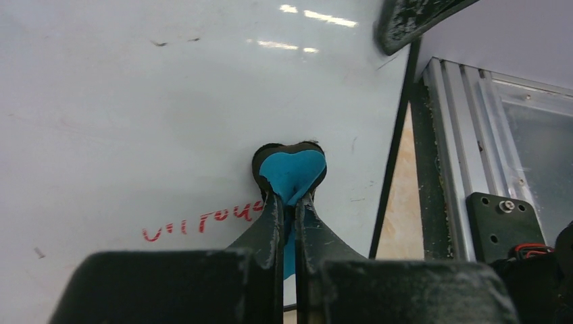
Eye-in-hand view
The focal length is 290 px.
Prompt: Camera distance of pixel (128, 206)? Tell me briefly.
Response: Roughly 15.7 cm.

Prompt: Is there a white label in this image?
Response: No.

